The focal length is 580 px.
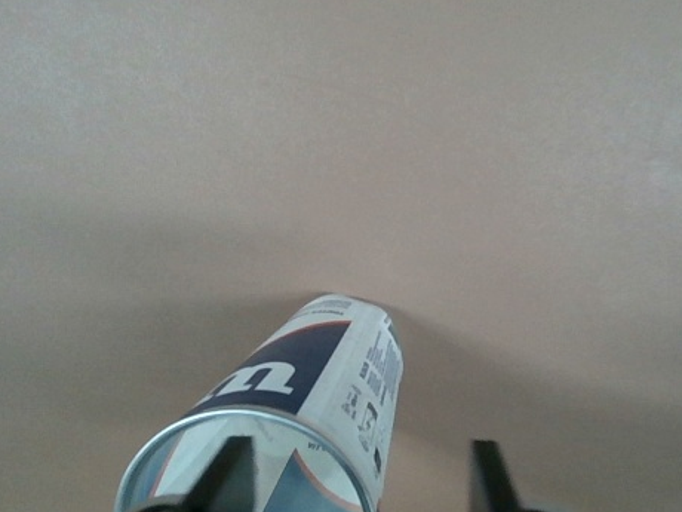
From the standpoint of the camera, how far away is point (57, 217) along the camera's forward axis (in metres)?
0.383

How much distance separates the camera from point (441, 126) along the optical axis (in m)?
0.339

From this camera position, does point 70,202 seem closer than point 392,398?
No

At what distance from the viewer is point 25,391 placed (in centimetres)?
40.0

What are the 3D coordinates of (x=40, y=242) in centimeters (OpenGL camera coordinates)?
(-19.1, 0.8, -38.7)

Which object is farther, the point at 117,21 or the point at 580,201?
the point at 117,21

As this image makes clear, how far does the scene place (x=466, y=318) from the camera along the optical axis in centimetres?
34.8

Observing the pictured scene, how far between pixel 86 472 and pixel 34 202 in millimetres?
182

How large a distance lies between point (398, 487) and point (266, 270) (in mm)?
163

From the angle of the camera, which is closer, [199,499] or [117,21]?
[199,499]

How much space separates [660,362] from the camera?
0.331m

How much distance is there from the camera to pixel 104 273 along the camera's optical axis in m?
0.382

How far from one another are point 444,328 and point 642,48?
20.0 cm

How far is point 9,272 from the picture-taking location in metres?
0.393

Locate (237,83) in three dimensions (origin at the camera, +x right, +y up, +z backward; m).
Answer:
(-0.061, 0.103, -0.356)

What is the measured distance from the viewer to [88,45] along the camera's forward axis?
368mm

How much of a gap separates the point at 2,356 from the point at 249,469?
0.314 m

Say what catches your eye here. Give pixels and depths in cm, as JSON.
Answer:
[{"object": "tennis can", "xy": [318, 383], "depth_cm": 18.7}]
